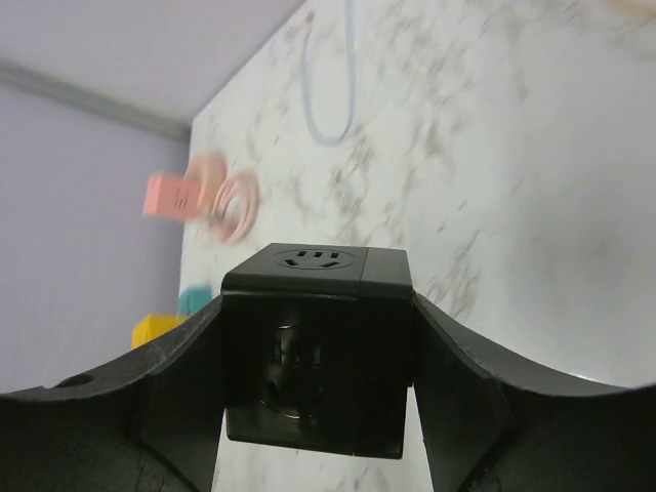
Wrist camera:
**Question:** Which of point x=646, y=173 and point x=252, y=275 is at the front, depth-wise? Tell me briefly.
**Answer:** The closer one is point x=252, y=275.

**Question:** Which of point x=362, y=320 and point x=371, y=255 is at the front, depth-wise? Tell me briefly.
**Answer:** The closer one is point x=362, y=320.

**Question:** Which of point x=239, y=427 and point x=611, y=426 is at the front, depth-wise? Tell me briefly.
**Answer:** The closer one is point x=611, y=426.

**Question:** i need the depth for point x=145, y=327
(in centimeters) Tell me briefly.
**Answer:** About 50.6 cm from the camera.

